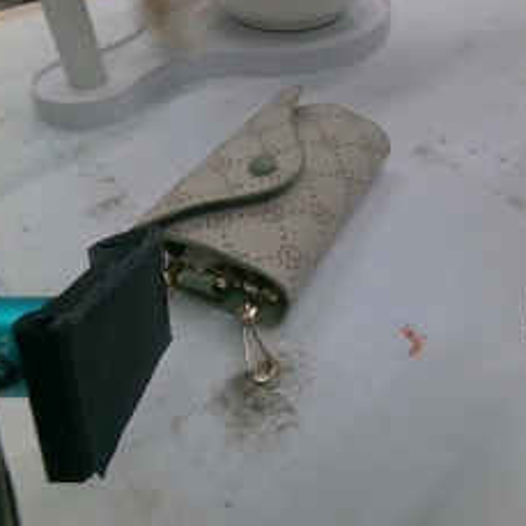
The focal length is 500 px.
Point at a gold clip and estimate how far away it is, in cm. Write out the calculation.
Pixel: (263, 373)
Edge pixels: (240, 308), (267, 379)
Apparent size = sqrt((267 - 240)^2 + (379 - 308)^2) = 76 px
Real size: about 2.5 cm
Distance from the camera = focal length * real size / apparent size = 500 * 2.5 / 76 = 16.4 cm
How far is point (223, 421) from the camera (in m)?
0.150
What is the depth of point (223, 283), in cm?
16.8
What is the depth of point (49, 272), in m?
0.189
